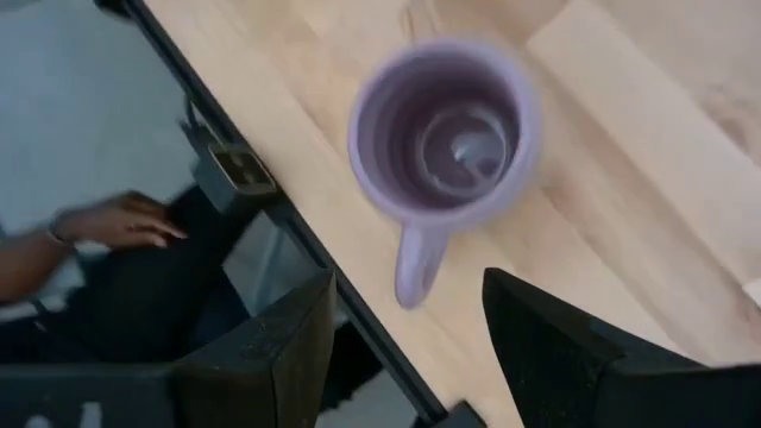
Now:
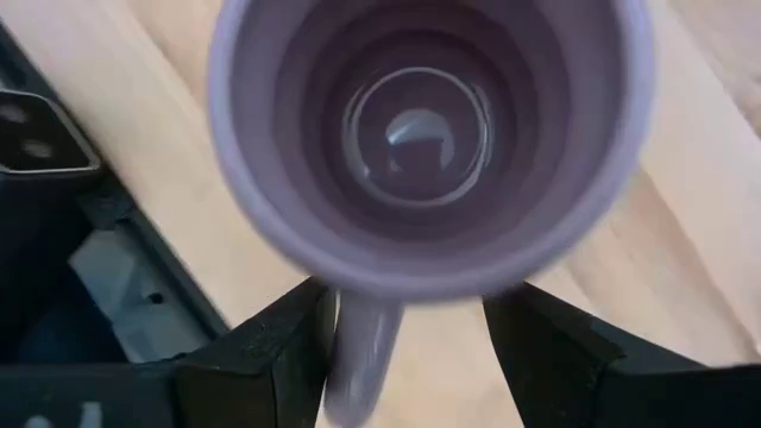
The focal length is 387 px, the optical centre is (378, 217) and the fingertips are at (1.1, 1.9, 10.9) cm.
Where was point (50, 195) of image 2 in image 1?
[255, 203]
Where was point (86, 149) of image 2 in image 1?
[269, 177]
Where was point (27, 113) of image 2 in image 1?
[243, 160]
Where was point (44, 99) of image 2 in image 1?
[248, 151]
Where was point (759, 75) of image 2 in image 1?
[717, 85]
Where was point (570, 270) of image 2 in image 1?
[582, 234]
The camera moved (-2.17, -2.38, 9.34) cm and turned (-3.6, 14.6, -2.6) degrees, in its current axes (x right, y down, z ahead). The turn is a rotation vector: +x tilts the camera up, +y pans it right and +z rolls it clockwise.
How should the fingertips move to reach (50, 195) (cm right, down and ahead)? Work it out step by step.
In image 1: (255, 203)
Lens distortion: small
Without the rotation = (255, 203) rotated by (3.6, -14.6, 2.6) degrees = (134, 166)
Disparity in x = 134 - 50 = 84 px
Pixels from centre = 134 - 378 = -244 px
Depth = (focal length * move right - pixels from centre * move ahead) / disparity = (387 * (-2.17) - (-244) * 9.34) / 84 = (-839.79 - (-2278.96)) / 84 = 1439.17 / 84 = 17.1 cm
Right of the camera: about -14.7 cm
Down from the camera: about -1.0 cm
Offset = (right, down, depth) - fingertips = (-14.7, -1.0, 17.1) - (1.1, 1.9, 10.9) = (-15.8, -2.9, 6.2) cm
Between the fingers? no
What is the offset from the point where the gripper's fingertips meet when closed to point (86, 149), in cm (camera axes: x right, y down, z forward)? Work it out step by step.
In image 1: (269, 177)
Lens distortion: small
Without the rotation = (269, 177) rotated by (3.6, -14.6, 2.6) degrees = (153, 138)
Disparity in x = 153 - 86 = 67 px
Pixels from centre = 153 - 378 = -225 px
Depth = (focal length * move right - pixels from centre * move ahead) / disparity = (387 * (-2.17) - (-225) * 9.34) / 67 = (-839.79 - (-2101.5)) / 67 = 1261.71 / 67 = 18.8 cm
Right of the camera: about -14.4 cm
Down from the camera: about -3.3 cm
Offset = (right, down, depth) - fingertips = (-14.4, -3.3, 18.8) - (1.1, 1.9, 10.9) = (-15.5, -5.2, 7.9) cm
Between the fingers? no
